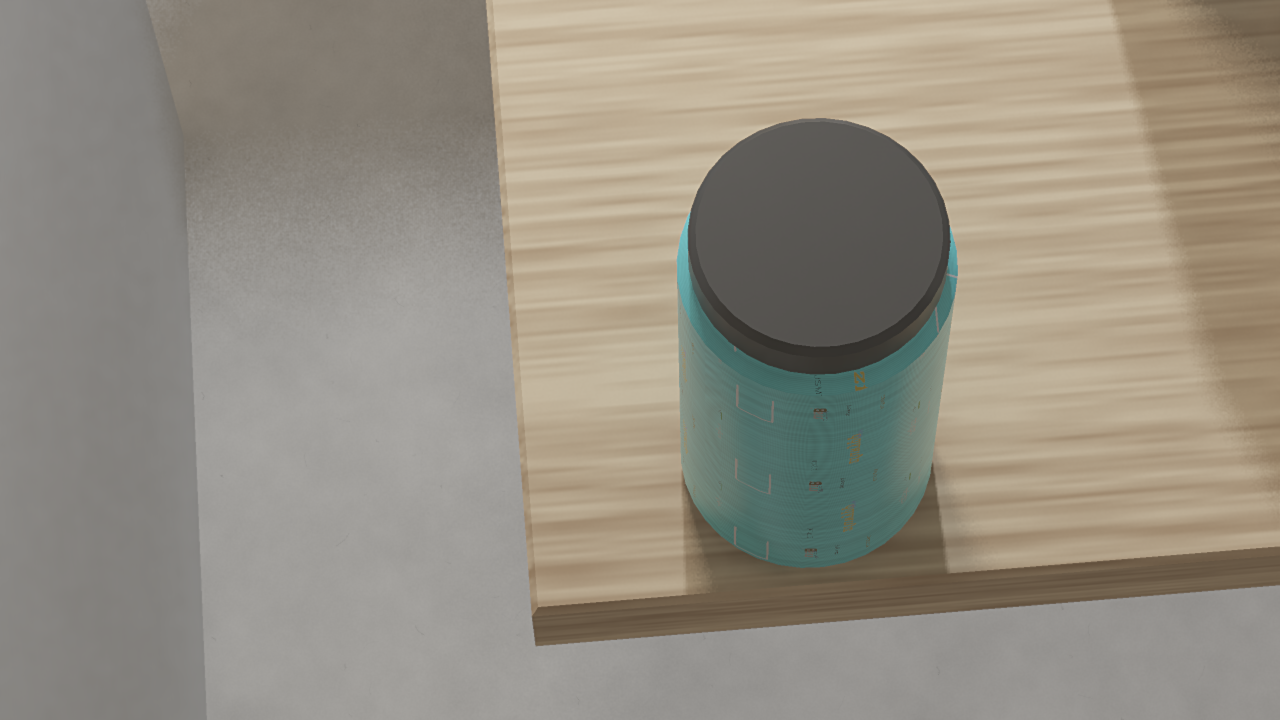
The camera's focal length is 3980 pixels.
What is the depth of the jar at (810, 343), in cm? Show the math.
Actual size ≈ 6.9 cm
Edges: (678, 343), (948, 343)
Size in pixels = 948 - 678 = 270 px
Distance from the camera = focal length · actual size / size in pixels = 3980 · 6.9 / 270 = 101.7 cm
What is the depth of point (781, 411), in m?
1.005
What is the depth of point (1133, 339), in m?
1.141
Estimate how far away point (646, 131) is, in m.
1.169
